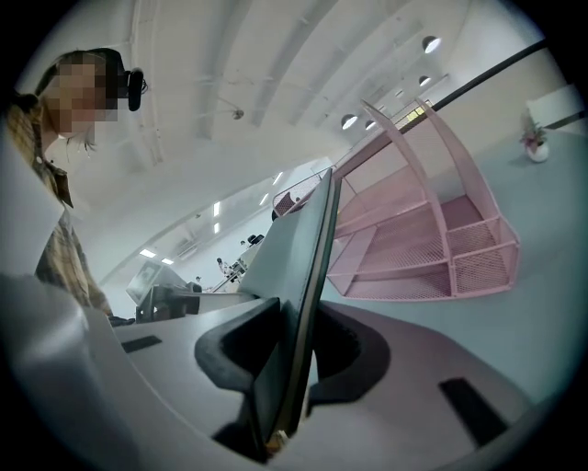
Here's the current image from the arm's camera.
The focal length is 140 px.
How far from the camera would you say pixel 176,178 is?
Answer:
The camera is 2027 millimeters from pixel 176,178.
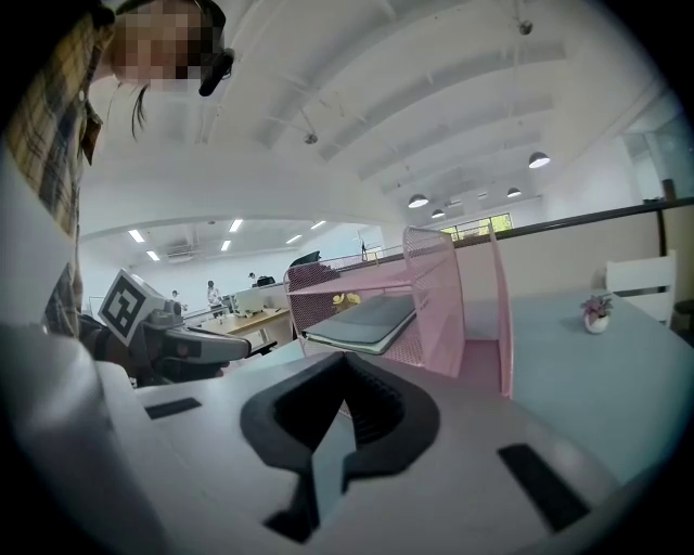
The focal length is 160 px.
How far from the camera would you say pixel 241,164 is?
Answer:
The camera is 2133 millimeters from pixel 241,164.
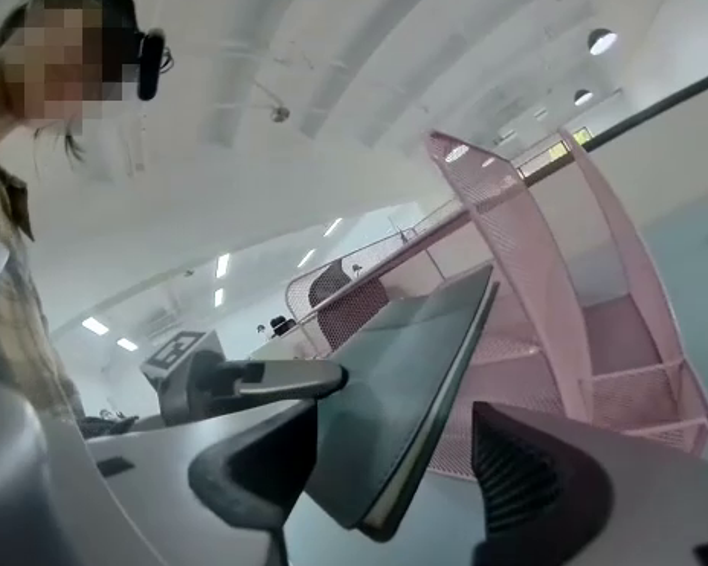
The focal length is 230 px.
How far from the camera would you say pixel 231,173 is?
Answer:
The camera is 2667 millimeters from pixel 231,173.
